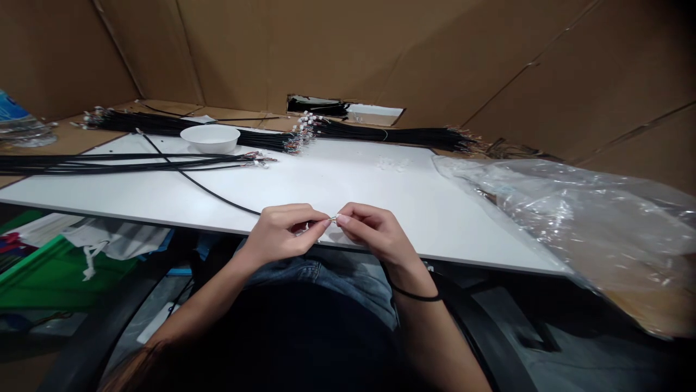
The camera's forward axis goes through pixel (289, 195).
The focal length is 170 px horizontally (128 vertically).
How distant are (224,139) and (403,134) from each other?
513 millimetres

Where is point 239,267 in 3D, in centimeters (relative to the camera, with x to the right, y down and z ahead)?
(-5.7, 10.9, 19.5)

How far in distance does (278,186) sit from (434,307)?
286 mm

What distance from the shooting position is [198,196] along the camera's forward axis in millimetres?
273

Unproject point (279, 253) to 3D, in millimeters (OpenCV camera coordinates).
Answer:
(-11, 82, 183)

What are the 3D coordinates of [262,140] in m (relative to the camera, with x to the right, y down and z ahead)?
(-0.065, -0.173, 0.410)

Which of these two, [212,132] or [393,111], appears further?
[393,111]

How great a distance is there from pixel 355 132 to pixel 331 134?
0.068 meters

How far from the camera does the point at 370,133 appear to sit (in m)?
0.507

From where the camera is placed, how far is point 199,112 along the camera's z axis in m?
0.554

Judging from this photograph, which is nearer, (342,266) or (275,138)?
(342,266)

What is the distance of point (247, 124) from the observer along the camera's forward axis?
52.3 centimetres

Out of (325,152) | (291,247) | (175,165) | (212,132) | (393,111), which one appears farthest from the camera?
(393,111)

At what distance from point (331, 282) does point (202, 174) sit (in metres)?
0.356

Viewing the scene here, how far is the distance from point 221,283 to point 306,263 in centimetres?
17.4

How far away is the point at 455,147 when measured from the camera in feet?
1.704

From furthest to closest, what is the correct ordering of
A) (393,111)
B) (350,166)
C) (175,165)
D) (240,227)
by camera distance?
(393,111), (350,166), (175,165), (240,227)

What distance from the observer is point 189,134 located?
343mm

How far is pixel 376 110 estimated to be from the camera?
915 millimetres

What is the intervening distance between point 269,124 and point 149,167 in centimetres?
37.9

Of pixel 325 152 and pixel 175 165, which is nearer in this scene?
pixel 175 165

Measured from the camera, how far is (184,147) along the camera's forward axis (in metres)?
0.393

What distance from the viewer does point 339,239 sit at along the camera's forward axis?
0.238m
